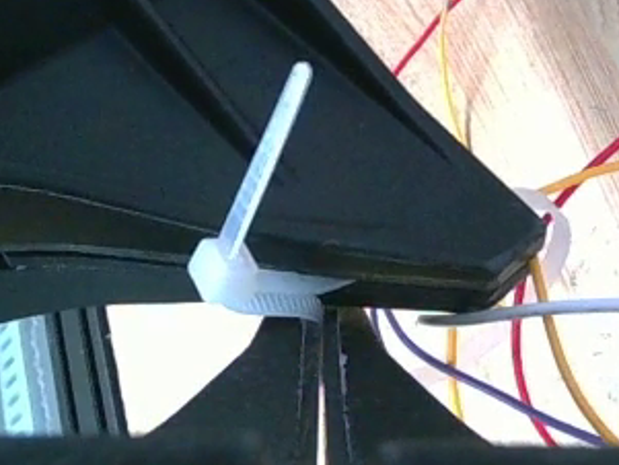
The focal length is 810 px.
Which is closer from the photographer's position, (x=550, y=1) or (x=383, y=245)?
(x=383, y=245)

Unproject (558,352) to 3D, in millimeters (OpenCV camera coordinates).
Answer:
(63, 31, 204)

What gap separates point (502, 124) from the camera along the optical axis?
0.220m

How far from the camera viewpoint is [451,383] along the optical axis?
0.231 metres

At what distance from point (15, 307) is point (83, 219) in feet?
0.101

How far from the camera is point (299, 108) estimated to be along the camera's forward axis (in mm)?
124

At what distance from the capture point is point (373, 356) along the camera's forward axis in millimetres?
105

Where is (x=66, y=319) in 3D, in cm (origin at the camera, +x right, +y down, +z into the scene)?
(-12.5, 4.5, 42.3)

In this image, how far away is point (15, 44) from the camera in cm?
12.7

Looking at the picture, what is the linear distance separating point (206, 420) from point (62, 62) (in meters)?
0.074

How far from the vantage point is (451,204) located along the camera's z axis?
11.5 cm

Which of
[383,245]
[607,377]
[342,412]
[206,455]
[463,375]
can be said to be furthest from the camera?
[463,375]

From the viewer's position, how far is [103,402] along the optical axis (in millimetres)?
388

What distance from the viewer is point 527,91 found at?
0.215 m

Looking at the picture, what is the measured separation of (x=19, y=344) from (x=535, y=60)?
1.158ft

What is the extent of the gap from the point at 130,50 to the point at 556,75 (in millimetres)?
121

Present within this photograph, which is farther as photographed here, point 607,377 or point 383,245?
point 607,377
